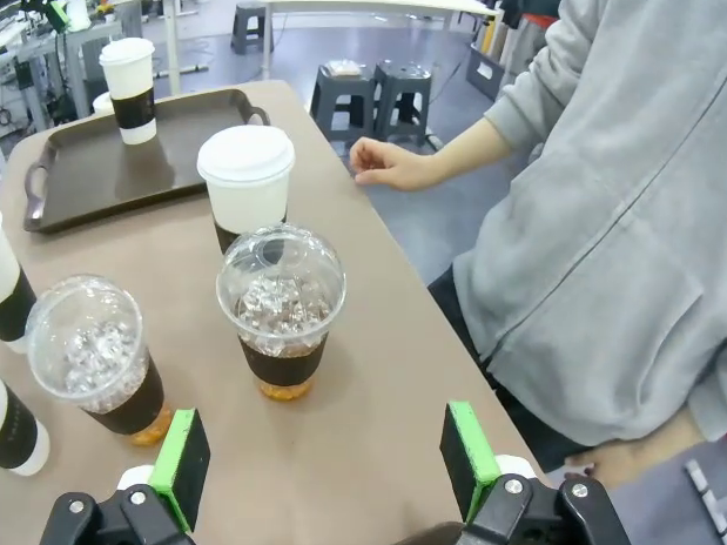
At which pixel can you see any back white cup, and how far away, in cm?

246,181, 34.4 centimetres

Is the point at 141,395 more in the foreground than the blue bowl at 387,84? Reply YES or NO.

No blue bowl in view, so I can't say.

